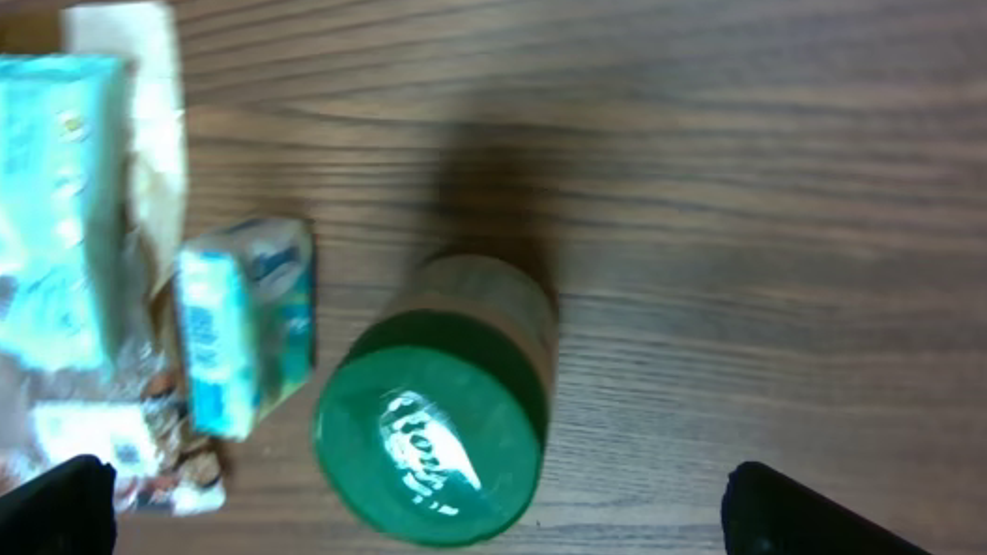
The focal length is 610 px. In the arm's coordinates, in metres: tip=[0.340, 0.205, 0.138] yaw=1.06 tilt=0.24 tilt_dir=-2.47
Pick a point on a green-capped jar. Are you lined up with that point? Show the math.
Green-capped jar: at (436, 395)
Spot straight below the gripper: (521, 238)
Error right in the image ~ -0.013 m
Error up in the image ~ -0.019 m
Image right, in the arm's axes = (cos(yaw), sin(yaw)) = (cos(1.06), sin(1.06)) = (0.489, 0.872)
Image up, in the arm's axes = (-sin(yaw), cos(yaw)) = (-0.872, 0.489)
Move = error right * image right + error up * image up = -0.013 * (0.489, 0.872) + (-0.019) * (-0.872, 0.489) = (0.010, -0.021) m
Goal = tip + move = (0.340, 0.205) + (0.010, -0.021) = (0.350, 0.184) m
Distance to move = sqrt(0.010**2 + (-0.021)**2) = 0.023 m
Lined up (within 0.02 m)? 0.023 >= 0.02, so no
